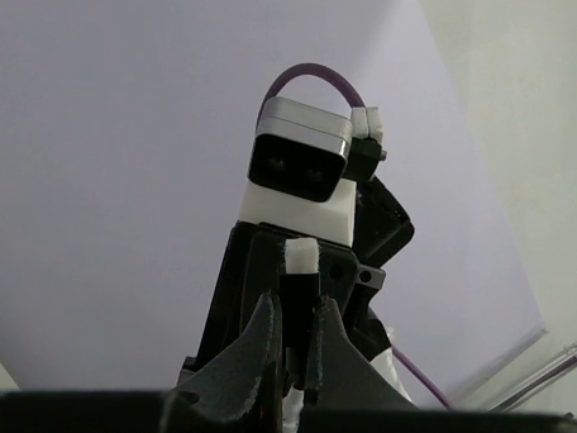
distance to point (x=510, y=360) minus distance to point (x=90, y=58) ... 212 mm.
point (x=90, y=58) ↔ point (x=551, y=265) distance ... 973 mm.
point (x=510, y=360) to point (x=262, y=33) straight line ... 805 mm.
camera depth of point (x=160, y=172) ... 815 mm.
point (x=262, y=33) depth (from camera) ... 833 mm.
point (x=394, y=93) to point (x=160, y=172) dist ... 429 mm.
